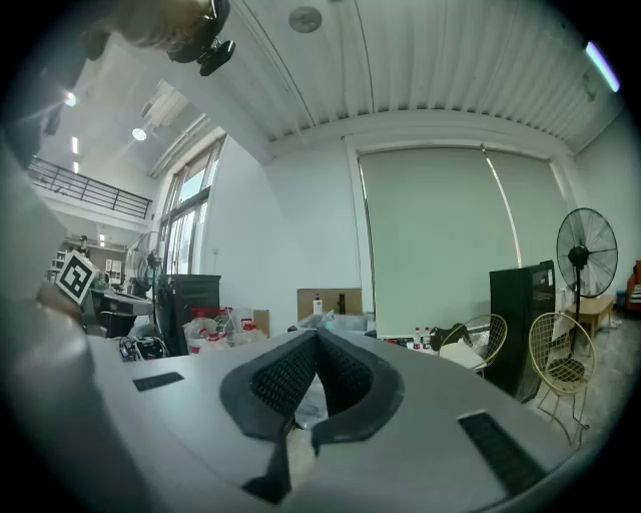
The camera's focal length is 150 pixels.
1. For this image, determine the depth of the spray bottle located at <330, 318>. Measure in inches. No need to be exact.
roughly 45 in
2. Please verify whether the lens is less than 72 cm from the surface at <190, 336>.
no
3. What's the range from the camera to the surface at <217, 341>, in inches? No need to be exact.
roughly 33 in
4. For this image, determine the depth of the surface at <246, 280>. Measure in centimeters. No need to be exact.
roughly 169 cm
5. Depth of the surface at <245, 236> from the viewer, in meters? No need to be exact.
roughly 1.79 m
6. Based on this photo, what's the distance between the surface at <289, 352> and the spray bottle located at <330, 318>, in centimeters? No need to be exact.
roughly 116 cm
